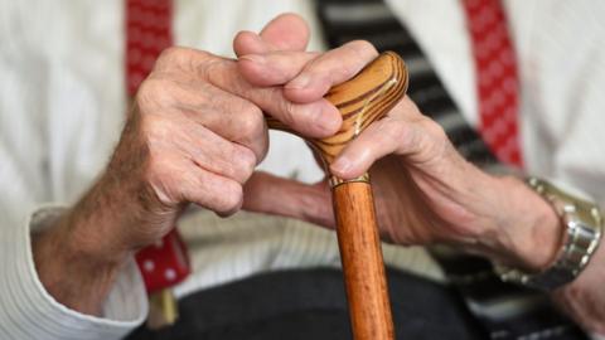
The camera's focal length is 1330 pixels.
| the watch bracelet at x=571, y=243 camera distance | 71.3 centimetres |
